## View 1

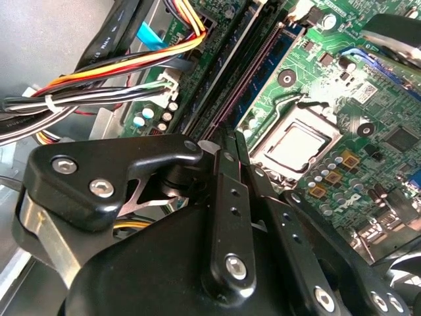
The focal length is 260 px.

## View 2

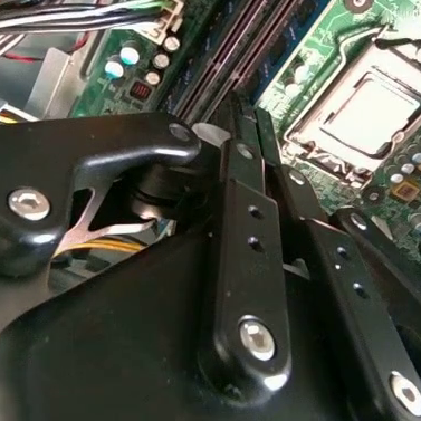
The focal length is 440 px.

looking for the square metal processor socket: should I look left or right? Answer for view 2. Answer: right
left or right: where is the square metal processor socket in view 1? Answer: right
